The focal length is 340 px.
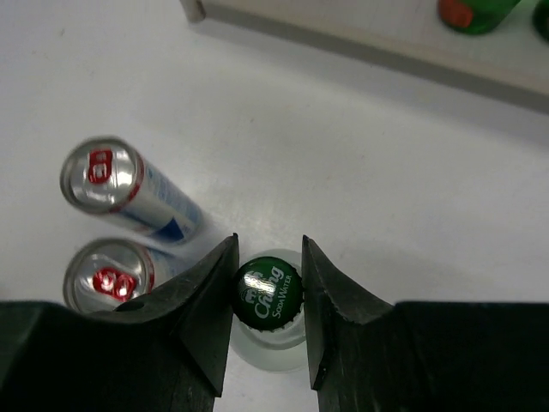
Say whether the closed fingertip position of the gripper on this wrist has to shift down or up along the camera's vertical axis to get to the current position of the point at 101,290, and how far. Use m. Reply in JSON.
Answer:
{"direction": "down", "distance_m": 0.030}

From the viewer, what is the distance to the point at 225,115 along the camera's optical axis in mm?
363

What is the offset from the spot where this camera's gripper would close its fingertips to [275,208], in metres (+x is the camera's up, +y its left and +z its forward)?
(0.015, 0.000, 0.182)

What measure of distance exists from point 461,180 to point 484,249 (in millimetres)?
68

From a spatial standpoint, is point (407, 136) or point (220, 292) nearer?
point (220, 292)

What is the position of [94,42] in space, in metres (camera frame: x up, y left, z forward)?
(0.195, 0.226, 0.403)

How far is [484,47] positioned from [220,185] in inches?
10.72

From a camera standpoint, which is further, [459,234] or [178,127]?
[178,127]

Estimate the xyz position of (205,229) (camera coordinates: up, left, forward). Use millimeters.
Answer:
(-25, 74, 330)

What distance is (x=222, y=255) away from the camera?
127 mm

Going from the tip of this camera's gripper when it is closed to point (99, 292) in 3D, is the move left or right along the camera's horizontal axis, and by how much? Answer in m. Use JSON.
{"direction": "left", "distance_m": 0.097}

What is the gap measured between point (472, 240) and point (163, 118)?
337mm

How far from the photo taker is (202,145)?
0.355m

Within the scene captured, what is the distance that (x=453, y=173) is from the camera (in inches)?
12.92

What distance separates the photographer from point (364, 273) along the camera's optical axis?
0.308 m

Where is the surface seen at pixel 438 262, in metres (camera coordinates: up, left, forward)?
(-0.053, -0.144, 0.307)

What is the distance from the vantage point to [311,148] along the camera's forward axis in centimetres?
34.6

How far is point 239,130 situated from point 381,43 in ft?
0.531

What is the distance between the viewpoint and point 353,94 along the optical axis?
0.359 meters

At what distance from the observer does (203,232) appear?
1.081 feet

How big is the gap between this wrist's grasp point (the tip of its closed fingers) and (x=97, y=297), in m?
0.111

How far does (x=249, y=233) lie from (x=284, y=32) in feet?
0.782

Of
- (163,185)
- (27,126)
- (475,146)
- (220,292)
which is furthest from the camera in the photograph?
(27,126)

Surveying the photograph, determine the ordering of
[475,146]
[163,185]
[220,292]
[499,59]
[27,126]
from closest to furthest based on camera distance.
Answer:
[220,292] → [163,185] → [499,59] → [475,146] → [27,126]

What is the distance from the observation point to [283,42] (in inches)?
15.11

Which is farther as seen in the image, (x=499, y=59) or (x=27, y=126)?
(x=27, y=126)

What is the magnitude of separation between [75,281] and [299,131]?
243 millimetres
